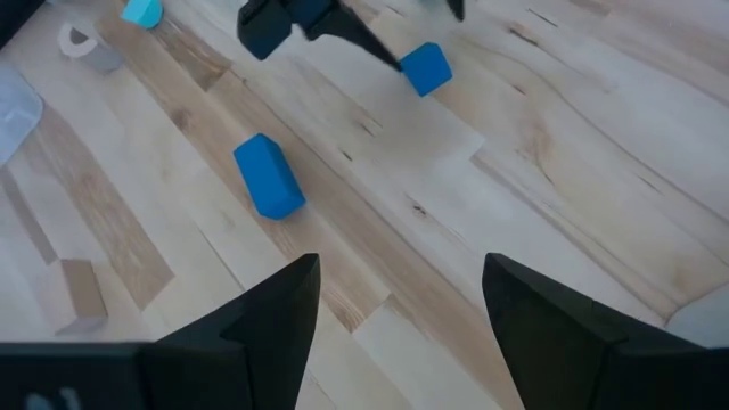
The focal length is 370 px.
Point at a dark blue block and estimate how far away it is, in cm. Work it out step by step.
Position in the image: (270, 175)
Edges: (248, 139), (286, 215)
Size in pixels = sqrt((286 - 248)^2 + (215 - 139)^2) = 85 px
Actual size: about 6.8 cm
Depth = focal length * actual size / size in pixels = 370 * 6.8 / 85 = 29.6 cm
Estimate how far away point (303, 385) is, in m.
0.277
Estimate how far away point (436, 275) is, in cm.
26.8
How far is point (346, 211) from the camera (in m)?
0.296
